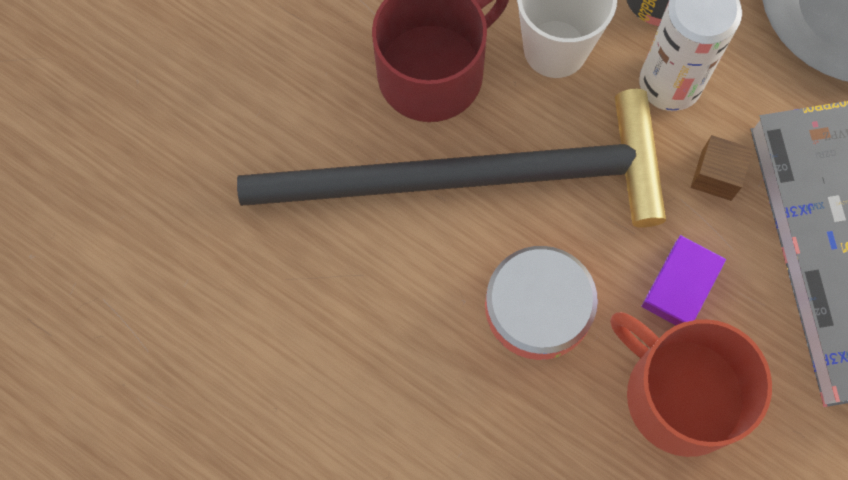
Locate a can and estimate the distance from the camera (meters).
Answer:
[540, 302], 0.866 meters

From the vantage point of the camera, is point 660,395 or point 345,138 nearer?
point 660,395

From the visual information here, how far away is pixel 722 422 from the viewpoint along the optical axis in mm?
870

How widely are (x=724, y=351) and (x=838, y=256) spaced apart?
0.117 meters

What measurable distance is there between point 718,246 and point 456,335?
0.732 feet

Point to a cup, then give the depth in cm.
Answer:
(562, 24), 96.6 cm

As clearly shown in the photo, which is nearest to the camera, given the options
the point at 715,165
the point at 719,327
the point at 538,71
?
the point at 719,327

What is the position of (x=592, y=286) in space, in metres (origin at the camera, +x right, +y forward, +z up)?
(0.129, 0.871, -0.036)

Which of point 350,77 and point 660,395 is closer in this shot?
point 660,395

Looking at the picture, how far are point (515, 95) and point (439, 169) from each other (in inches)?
4.00

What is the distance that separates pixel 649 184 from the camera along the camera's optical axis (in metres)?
0.901

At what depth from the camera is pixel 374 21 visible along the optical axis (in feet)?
2.912

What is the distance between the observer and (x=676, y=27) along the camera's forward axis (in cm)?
82.5

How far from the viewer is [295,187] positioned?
0.906m

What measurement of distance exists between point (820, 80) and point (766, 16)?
0.236 ft

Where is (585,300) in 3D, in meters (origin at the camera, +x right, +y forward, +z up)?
(0.123, 0.866, -0.046)

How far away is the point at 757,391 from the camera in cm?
83.3

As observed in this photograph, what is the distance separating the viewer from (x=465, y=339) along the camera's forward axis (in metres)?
0.895

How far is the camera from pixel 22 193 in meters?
0.934
